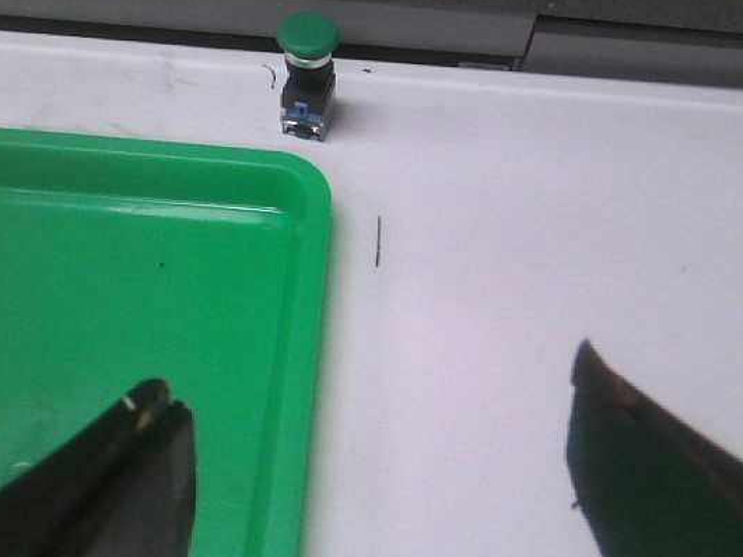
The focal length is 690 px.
(1) fingers -> the green button at 308,34: lateral, vertical, depth? Use a full sentence.
Solution: The three-part move needed to put the fingertips on the green button at 308,34 is 3.8 cm left, 3.9 cm up and 33.3 cm forward.
(2) Camera view: the green tray at 91,266 left or right of the gripper? Use a full sentence.
Solution: The green tray at 91,266 lies to the gripper's left.
(3) Robot, how far forward along the approach axis is the green tray at 91,266 from your fingertips? Use a full sentence.
Solution: In the pointing direction, the distance still to close between the jaws and the green tray at 91,266 is 26.1 cm.
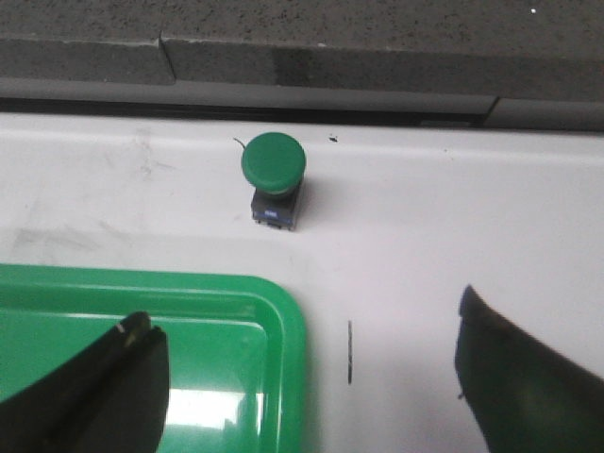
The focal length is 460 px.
(4) fingers -> the green button at 274,160: lateral, vertical, depth? Use a full sentence.
Solution: The three-part move needed to put the fingertips on the green button at 274,160 is 1.9 cm left, 0.6 cm up and 16.5 cm forward.
(5) Camera view: the green tray at 233,329 left or right of the gripper? Use a full sentence.
Solution: The green tray at 233,329 lies to the gripper's left.
(6) Robot, how far forward along the approach axis is the green tray at 233,329 from your fingertips? Use a full sentence.
Solution: In the pointing direction, the distance still to close between the jaws and the green tray at 233,329 is 15.9 cm.
